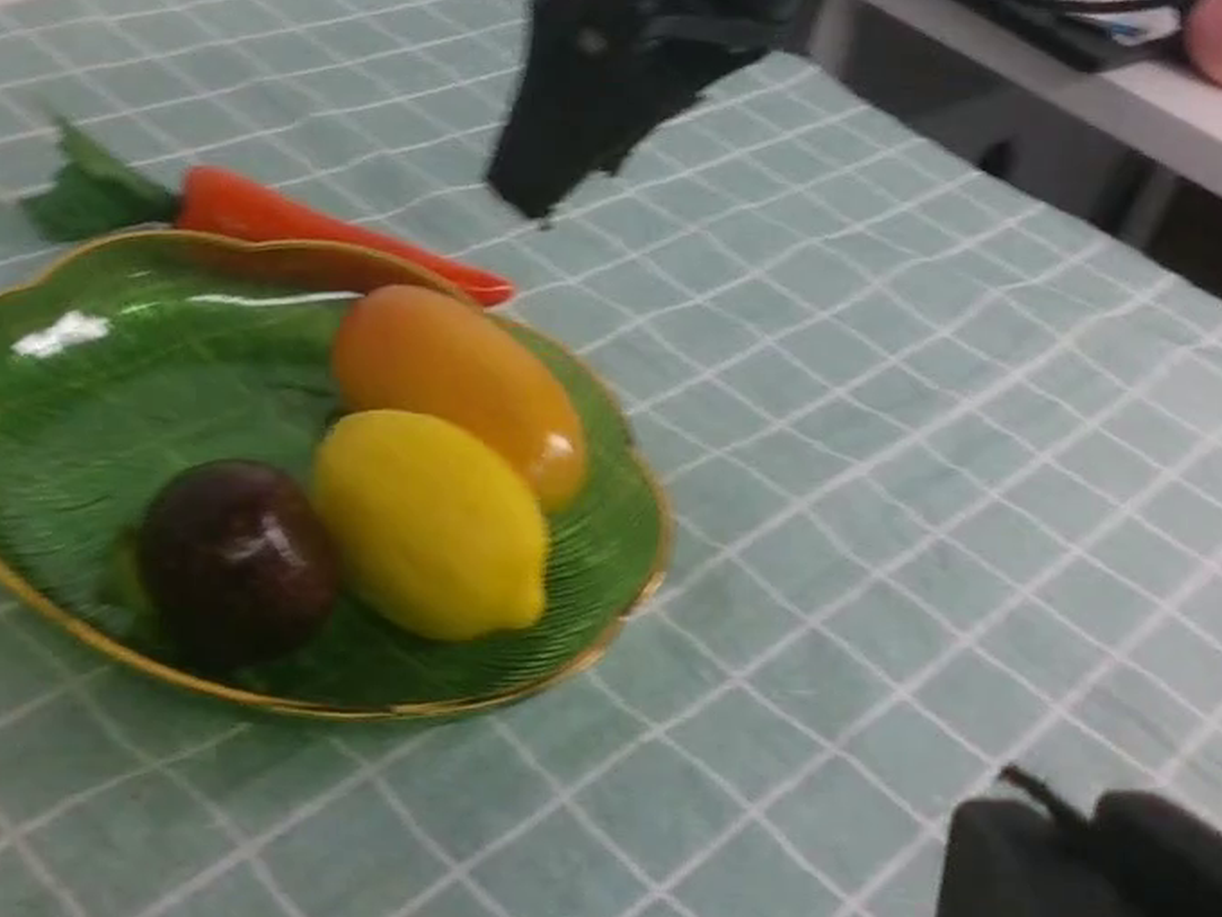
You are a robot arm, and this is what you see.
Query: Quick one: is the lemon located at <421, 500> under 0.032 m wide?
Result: no
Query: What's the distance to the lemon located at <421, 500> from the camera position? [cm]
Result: 50.0
